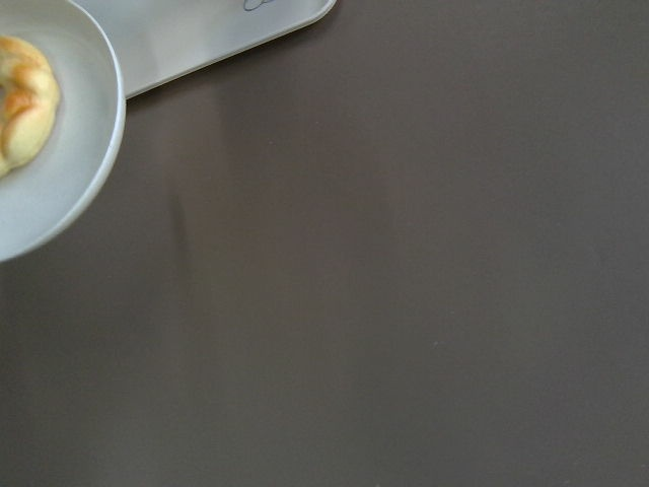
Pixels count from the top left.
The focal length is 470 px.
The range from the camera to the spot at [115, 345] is 44.0cm.
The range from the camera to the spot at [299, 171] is 38.2cm.
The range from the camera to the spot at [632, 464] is 30.4cm.
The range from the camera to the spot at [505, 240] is 33.2cm.
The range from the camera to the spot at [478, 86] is 33.9cm.
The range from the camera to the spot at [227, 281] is 40.3cm.
